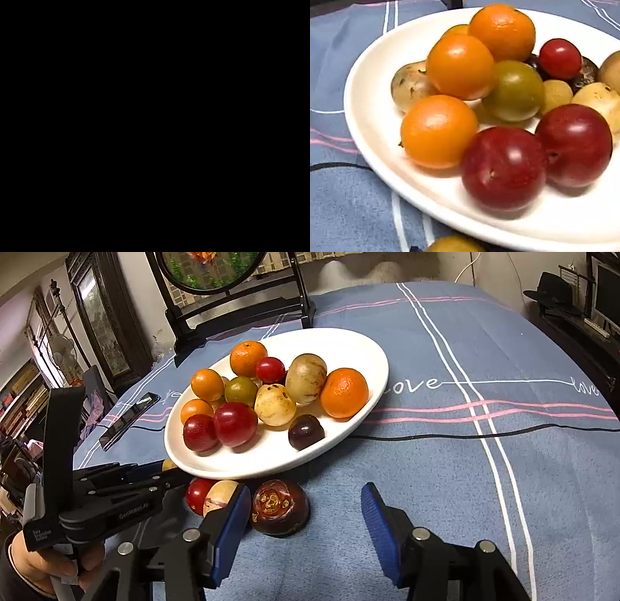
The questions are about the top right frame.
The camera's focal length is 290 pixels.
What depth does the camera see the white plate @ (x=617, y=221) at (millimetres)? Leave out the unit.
127
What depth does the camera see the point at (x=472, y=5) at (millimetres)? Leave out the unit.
383
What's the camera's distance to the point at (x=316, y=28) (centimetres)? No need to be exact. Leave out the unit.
33
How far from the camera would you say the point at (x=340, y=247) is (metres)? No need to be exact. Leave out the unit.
0.12
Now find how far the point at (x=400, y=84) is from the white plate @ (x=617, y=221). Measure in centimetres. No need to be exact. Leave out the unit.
14
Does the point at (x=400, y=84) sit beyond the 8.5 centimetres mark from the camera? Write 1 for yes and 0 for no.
1
